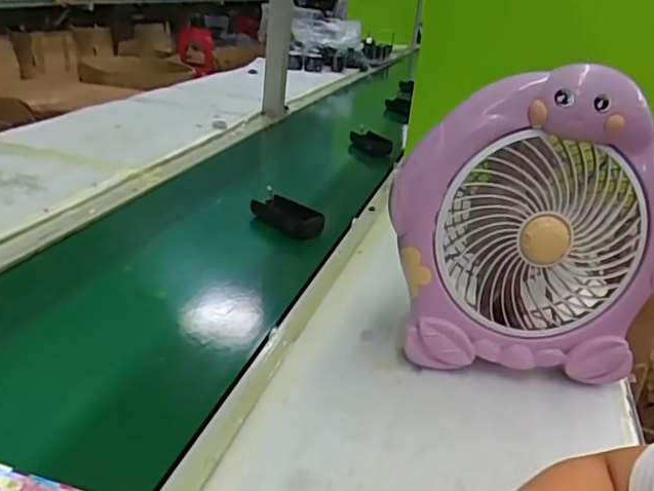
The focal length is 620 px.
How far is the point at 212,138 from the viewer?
1160 millimetres

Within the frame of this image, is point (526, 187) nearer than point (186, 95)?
Yes

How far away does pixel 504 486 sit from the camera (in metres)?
0.424

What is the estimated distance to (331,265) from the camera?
730mm

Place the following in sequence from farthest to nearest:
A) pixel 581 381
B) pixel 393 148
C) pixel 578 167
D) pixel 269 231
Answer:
pixel 393 148
pixel 269 231
pixel 581 381
pixel 578 167

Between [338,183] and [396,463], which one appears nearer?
[396,463]

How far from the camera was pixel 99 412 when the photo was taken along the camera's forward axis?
0.693 m

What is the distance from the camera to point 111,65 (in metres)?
2.711

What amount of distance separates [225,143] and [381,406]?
79.8cm

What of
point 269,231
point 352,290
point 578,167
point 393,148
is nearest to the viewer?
point 578,167

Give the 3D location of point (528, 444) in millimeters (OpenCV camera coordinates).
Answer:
(159, 157, 480)

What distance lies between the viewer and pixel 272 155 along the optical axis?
50.73 inches

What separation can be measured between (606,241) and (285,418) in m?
0.316

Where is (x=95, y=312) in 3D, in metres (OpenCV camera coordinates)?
(-0.245, 0.071, 0.673)

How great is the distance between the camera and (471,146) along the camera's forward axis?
0.505m

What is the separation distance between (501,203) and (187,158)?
666mm

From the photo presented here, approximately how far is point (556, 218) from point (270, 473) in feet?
1.004

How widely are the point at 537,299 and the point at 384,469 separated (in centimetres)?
26.5

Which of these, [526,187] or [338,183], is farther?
[338,183]

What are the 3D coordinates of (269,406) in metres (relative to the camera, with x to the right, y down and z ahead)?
(-0.045, 0.126, 0.489)

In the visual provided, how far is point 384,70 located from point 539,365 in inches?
78.37

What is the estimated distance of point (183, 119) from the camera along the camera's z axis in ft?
4.043

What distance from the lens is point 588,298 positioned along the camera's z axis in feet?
1.806
